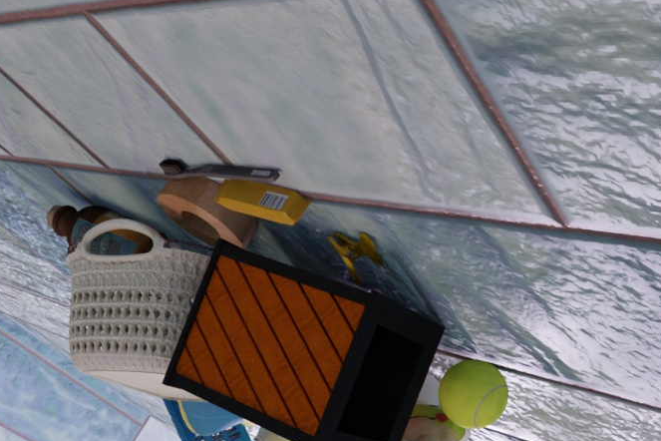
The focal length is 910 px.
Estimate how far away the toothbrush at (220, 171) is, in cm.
77.3
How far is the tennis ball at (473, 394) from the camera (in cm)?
85.8
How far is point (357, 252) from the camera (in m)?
0.740
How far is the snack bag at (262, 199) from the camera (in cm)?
75.8
